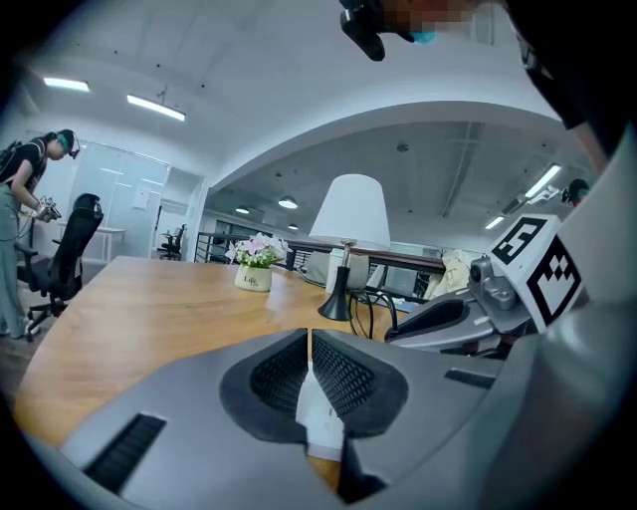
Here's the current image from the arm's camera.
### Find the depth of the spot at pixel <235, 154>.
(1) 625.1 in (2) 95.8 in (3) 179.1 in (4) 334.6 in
2

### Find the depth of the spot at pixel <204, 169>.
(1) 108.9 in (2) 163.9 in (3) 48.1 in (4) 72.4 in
1

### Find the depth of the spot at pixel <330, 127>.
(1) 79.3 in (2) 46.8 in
2

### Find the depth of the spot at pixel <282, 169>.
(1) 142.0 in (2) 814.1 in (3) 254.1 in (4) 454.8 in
1

